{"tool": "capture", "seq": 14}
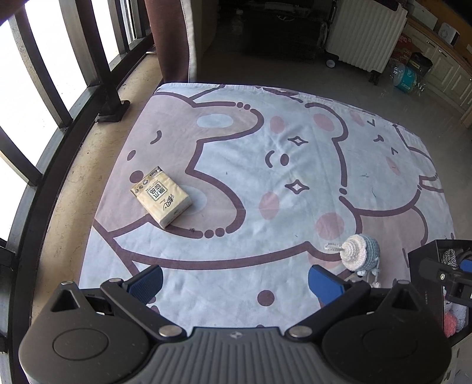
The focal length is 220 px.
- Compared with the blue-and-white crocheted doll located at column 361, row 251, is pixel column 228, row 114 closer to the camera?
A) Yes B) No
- B)
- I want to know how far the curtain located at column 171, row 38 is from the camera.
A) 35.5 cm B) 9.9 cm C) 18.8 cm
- A)
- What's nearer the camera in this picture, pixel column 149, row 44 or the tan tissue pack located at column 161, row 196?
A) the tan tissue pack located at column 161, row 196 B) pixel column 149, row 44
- A)
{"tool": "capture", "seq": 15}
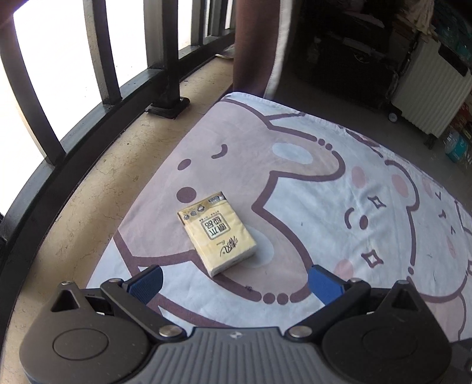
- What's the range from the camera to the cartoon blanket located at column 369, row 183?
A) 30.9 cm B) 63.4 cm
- A)
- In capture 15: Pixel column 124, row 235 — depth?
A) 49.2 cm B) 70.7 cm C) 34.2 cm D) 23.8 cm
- D)
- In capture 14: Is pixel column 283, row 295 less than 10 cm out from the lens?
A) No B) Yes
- A)
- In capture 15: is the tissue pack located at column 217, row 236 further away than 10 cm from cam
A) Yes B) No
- A)
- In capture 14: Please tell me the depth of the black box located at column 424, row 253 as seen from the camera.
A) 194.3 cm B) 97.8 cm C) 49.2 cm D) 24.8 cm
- D)
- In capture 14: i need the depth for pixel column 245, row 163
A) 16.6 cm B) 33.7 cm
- B)
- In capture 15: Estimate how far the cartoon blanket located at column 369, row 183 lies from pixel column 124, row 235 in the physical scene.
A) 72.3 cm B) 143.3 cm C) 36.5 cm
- C)
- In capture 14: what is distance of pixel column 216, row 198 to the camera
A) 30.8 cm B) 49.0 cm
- A)
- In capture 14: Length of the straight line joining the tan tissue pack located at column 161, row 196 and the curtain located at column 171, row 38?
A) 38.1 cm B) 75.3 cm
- A)
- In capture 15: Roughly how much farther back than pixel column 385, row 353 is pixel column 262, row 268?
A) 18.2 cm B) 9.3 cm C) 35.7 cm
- A)
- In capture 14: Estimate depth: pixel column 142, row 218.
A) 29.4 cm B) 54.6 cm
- A)
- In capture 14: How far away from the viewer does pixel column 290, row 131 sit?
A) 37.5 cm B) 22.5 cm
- A)
